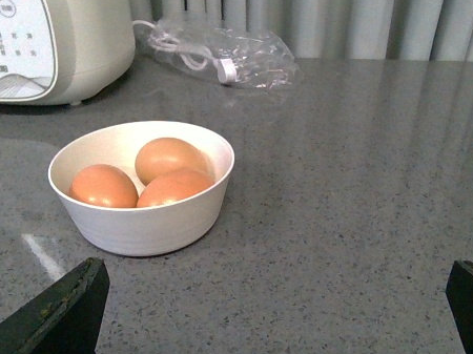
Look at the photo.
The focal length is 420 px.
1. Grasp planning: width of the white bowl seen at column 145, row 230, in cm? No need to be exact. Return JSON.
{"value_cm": 10}
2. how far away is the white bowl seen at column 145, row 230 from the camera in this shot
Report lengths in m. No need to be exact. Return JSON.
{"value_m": 0.24}
